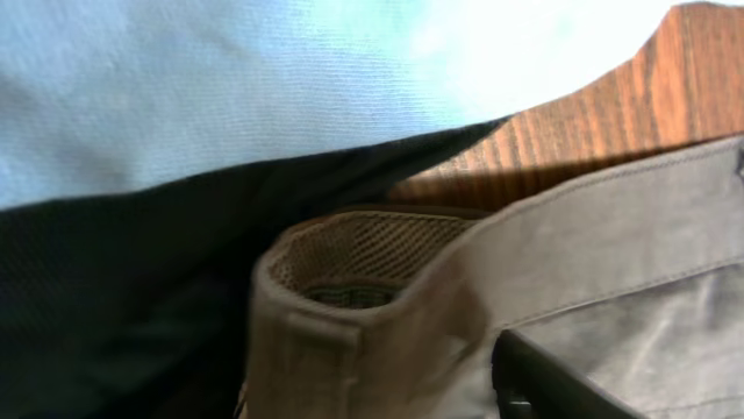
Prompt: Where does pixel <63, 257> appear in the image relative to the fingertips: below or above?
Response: above

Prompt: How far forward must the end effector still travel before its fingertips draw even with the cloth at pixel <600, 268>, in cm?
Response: 1.8

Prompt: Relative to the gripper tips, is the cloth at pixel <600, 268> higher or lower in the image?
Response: higher

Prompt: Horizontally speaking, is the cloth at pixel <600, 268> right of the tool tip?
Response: yep

